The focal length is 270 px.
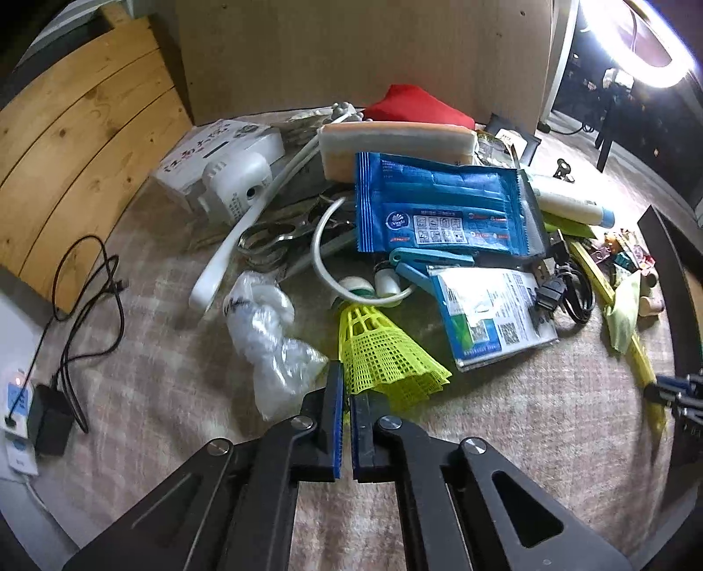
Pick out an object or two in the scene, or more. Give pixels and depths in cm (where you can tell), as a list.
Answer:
- yellow shuttlecock (387, 352): 11.1 cm
- bright ring light (637, 48)
- blue wipes pack (440, 207): 15.3 cm
- pale checked cloth (185, 387): 14.9 cm
- cardboard panel (360, 53)
- crumpled clear bag (273, 338)

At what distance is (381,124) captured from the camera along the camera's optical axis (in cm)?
15.4

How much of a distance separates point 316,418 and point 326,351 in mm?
74

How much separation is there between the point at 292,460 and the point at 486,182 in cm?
18.8

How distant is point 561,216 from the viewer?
0.552ft

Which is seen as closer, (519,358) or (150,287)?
(519,358)

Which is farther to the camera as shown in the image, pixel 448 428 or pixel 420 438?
pixel 448 428

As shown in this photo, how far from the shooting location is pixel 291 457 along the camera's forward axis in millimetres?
65

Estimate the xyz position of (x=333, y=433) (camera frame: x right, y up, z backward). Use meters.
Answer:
(-0.004, -0.041, -0.075)

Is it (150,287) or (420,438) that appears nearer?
(420,438)

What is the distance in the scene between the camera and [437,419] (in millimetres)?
134

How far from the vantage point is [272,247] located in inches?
6.85

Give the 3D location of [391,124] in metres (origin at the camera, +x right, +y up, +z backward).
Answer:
(0.030, 0.118, -0.152)

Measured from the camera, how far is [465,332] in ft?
0.41

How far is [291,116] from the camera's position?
0.30 metres

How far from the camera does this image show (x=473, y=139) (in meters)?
0.15

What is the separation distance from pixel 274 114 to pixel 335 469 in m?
0.41

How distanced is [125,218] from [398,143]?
0.32 meters
